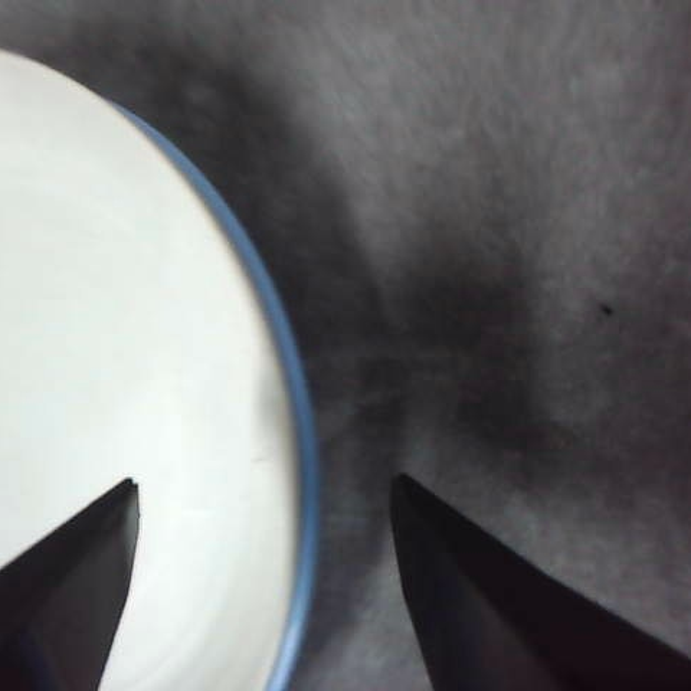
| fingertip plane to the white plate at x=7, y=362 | 2.6in. |
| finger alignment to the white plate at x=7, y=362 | Left 2.9in; up 0.0in. |
